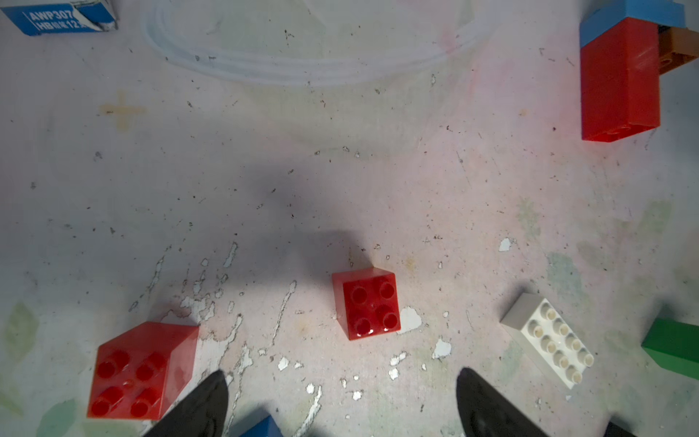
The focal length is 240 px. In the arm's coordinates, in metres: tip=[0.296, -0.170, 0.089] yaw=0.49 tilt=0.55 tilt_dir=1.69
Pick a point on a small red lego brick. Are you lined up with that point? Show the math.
Small red lego brick: pixel (144, 366)
Where the gripper would land: (318, 316)
Offset right in the picture ≈ -0.087 m
Offset up in the picture ≈ -0.007 m
Picture right, in the arm's axes = (cos(yaw), sin(yaw)) = (cos(0.49), sin(0.49)) = (0.882, 0.471)
Picture up, in the arm's axes = (-sin(yaw), cos(yaw)) = (-0.471, 0.882)
Move = offset right * picture right + offset up * picture up = -0.087 * (0.882, 0.471) + (-0.007) * (-0.471, 0.882) = (-0.073, -0.047) m
Target = tip + move = (0.296, -0.170) + (-0.073, -0.047) = (0.223, -0.217) m
Distance to move = sqrt((-0.073)^2 + (-0.047)^2) = 0.087 m
Lined up (within 0.02 m)? 0.087 >= 0.02, so no
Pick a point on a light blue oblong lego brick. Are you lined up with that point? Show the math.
Light blue oblong lego brick: pixel (610, 14)
Where the gripper would land: (318, 316)
Offset right in the picture ≈ 0.231 m
Offset up in the picture ≈ 0.218 m
Picture right, in the arm's axes = (cos(yaw), sin(yaw)) = (cos(0.49), sin(0.49)) = (0.882, 0.471)
Picture up, in the arm's axes = (-sin(yaw), cos(yaw)) = (-0.471, 0.882)
Move = offset right * picture right + offset up * picture up = 0.231 * (0.882, 0.471) + 0.218 * (-0.471, 0.882) = (0.101, 0.301) m
Target = tip + move = (0.296, -0.170) + (0.101, 0.301) = (0.397, 0.131) m
Distance to move = sqrt(0.101^2 + 0.301^2) = 0.317 m
Lined up (within 0.02 m)? 0.317 >= 0.02, so no
